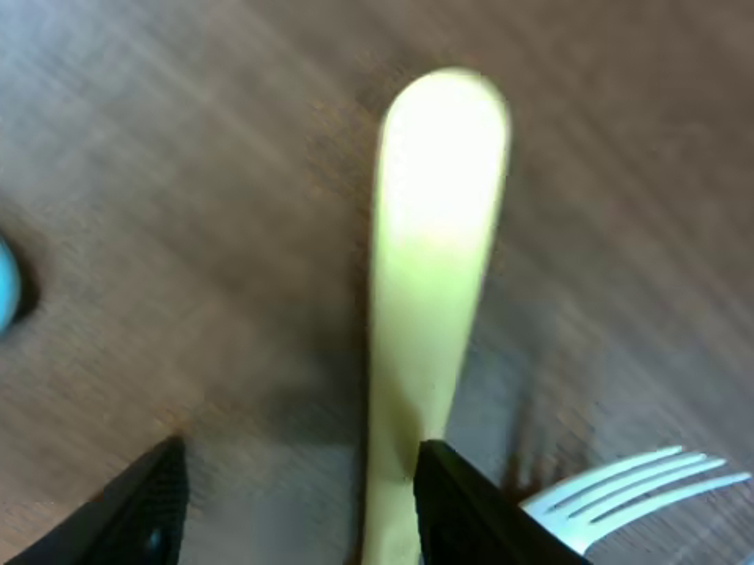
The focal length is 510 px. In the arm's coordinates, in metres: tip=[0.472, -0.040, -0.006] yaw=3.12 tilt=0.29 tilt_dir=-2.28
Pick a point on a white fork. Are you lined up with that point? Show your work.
White fork: at (572, 507)
Where the gripper would land: (294, 444)
Gap right in the picture ≈ 0.068 m
Gap up in the picture ≈ -0.023 m
Picture right, in the arm's axes = (cos(yaw), sin(yaw)) = (cos(3.12), sin(3.12)) = (-1.000, 0.022)
Picture up, in the arm's axes = (-sin(yaw), cos(yaw)) = (-0.022, -1.000)
Move = gap right × picture right + gap up × picture up = 0.068 × (-1.000, 0.022) + (-0.023) × (-0.022, -1.000) = (-0.067, 0.024) m
New position = tip + move = (0.472, -0.040) + (-0.067, 0.024) = (0.405, -0.016) m
Length of the move = √((-0.067)² + 0.024²) = 0.071 m
Lined up (within 0.02 m)? 0.071 ≥ 0.02, so no
